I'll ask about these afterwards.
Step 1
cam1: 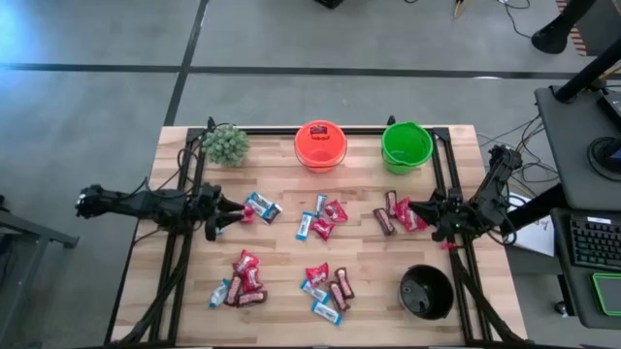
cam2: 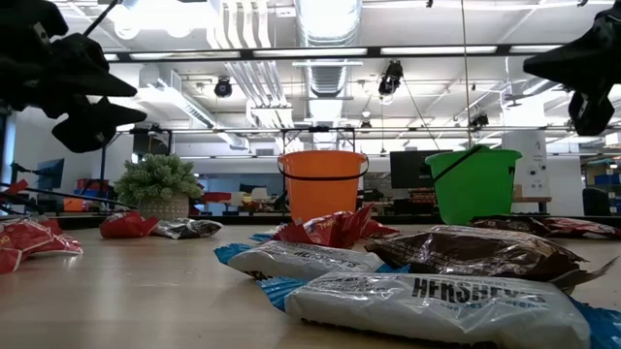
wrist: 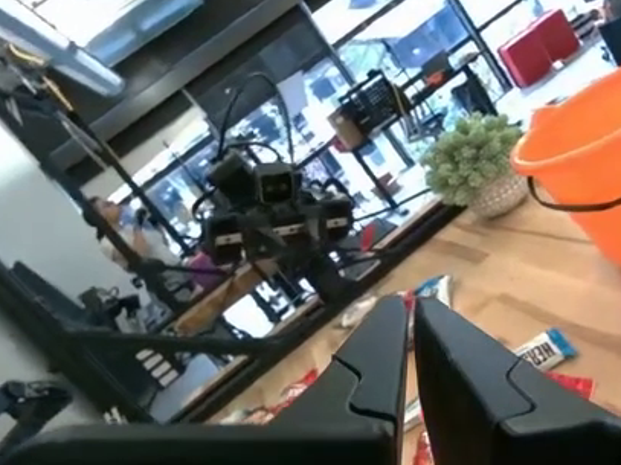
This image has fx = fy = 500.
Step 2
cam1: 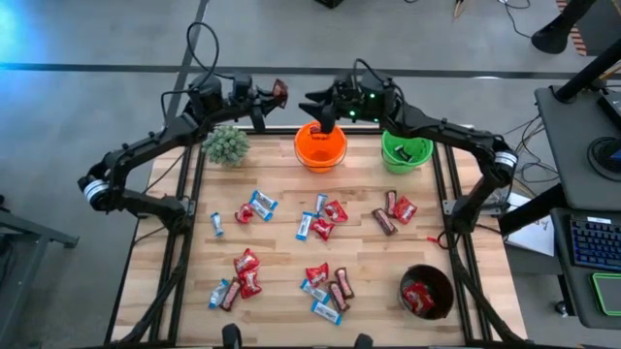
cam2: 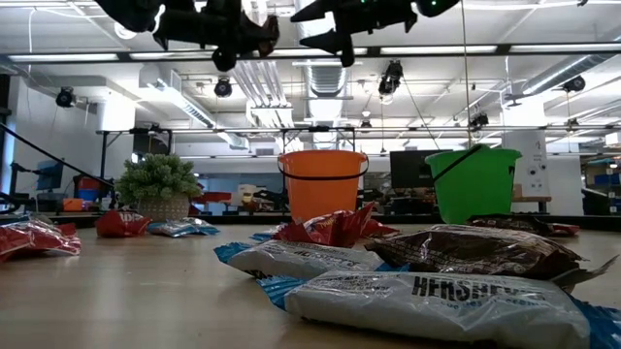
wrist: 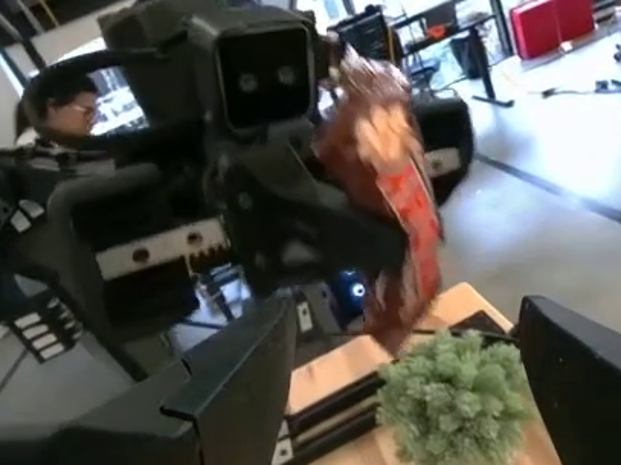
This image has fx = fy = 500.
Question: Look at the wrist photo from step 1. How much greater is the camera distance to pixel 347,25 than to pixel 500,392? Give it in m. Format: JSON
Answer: {"result_m": 4.63}

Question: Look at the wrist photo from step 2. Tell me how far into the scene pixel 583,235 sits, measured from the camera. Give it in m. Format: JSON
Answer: {"result_m": 2.16}

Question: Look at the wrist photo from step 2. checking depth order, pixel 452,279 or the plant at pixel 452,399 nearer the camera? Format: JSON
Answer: {"result": "plant at pixel 452,399"}

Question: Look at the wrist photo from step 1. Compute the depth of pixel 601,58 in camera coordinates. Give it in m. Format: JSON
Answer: {"result_m": 4.10}

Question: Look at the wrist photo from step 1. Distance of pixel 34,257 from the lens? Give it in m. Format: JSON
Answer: {"result_m": 3.98}

